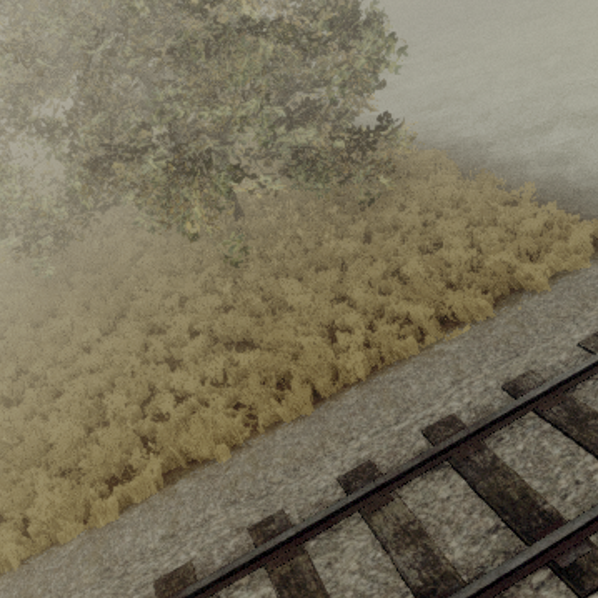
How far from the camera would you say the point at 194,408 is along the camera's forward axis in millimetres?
10813

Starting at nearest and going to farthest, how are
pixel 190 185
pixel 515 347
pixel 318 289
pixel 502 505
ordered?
1. pixel 502 505
2. pixel 515 347
3. pixel 190 185
4. pixel 318 289

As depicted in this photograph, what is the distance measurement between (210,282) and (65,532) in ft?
22.4

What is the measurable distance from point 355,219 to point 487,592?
9.72 m

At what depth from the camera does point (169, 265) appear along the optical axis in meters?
15.6

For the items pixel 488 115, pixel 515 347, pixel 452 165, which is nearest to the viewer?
pixel 515 347

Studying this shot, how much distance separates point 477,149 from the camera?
17012 mm

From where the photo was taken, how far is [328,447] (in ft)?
28.9

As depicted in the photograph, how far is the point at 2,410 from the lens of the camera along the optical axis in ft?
39.2

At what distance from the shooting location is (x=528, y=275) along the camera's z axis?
11.1 metres

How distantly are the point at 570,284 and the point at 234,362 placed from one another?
6.50 meters

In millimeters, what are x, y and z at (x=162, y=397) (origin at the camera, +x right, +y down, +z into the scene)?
(-2840, 1954, 11005)

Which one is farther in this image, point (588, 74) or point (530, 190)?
point (588, 74)

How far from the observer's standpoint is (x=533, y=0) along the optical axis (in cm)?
3057

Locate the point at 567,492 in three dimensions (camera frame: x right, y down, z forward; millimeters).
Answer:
(3068, 2186, 7393)

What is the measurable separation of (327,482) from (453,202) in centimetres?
869

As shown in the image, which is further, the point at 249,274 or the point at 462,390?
the point at 249,274

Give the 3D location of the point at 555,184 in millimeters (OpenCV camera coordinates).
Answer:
(6290, -3001, 14299)

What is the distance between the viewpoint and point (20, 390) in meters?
12.2

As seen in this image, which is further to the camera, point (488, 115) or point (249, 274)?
point (488, 115)

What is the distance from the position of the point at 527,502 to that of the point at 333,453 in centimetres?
253

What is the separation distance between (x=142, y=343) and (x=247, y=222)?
4.99 metres

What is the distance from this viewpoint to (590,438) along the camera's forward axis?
7794 millimetres
